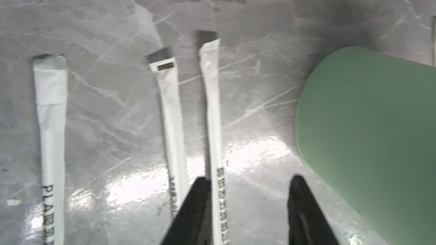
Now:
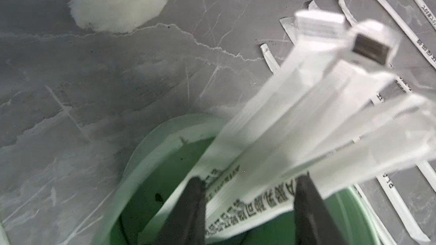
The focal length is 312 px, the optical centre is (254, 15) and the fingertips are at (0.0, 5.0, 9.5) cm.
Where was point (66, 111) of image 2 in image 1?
out of view
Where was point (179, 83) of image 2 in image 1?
[371, 18]
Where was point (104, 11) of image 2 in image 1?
out of view
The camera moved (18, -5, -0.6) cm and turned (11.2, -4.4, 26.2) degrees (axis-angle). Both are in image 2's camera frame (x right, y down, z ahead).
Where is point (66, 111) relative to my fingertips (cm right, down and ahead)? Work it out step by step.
Same point in image 1: out of view, so can't triangulate
Depth by eye ≈ 22.7 cm
Right of the camera ≈ -13.7 cm
Down from the camera ≈ 6.5 cm
Offset = (right, down, depth) - fingertips = (-13.7, 6.5, 22.7) - (0.0, 5.0, 9.5) = (-13.7, 1.5, 13.2) cm
Would closing now pinch that exact spot? no
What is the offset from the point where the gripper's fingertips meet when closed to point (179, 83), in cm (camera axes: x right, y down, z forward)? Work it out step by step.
Same point in image 1: (371, 18)
Lens distortion: small
With the camera's turn undone = (371, 18) rotated by (-11.2, 4.4, -26.2) degrees = (402, 19)
Parallax in x = 402 - 179 = 223 px
Pixels from centre = 402 - 254 = 148 px
Depth = (focal length · move right - pixels from centre · move ahead) / parallax = (312 · 18 - 148 · (-0.6)) / 223 = (5616 - (-88.8)) / 223 = 5704.8 / 223 = 25.6 cm
Right of the camera ≈ -6.2 cm
Down from the camera ≈ 5.2 cm
Offset = (right, down, depth) - fingertips = (-6.2, 5.2, 25.6) - (0.0, 5.0, 9.5) = (-6.2, 0.2, 16.1) cm
Would closing now pinch that exact spot? no
